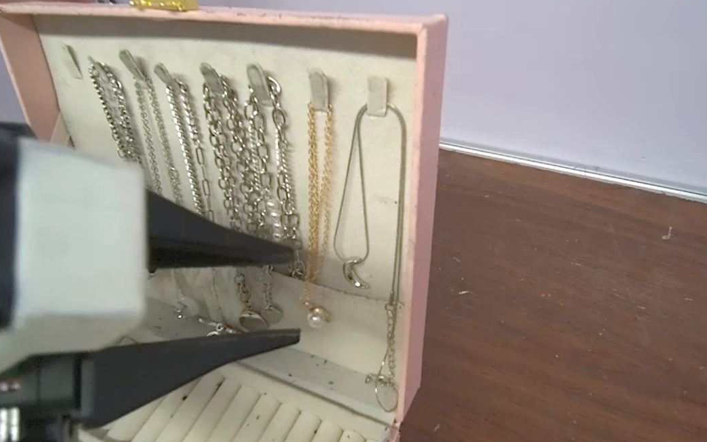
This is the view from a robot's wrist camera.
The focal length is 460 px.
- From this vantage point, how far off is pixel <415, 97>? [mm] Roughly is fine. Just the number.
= 157
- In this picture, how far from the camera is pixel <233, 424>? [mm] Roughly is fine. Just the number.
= 246
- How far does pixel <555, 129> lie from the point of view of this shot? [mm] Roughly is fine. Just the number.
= 515
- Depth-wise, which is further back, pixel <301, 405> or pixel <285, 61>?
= pixel <301, 405>
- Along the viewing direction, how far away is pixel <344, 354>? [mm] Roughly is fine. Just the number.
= 238
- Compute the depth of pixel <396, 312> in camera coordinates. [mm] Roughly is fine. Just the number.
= 211
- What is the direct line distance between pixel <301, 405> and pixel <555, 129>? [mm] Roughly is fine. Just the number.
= 413
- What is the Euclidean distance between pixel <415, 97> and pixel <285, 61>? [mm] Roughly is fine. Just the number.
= 59
